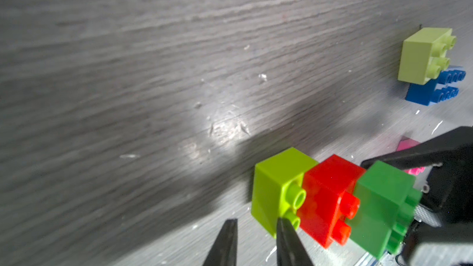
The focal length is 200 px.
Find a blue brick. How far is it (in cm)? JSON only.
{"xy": [434, 86], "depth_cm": 16.9}
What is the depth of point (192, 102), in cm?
7.7
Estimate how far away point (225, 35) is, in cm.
7.5
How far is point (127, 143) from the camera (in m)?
0.069
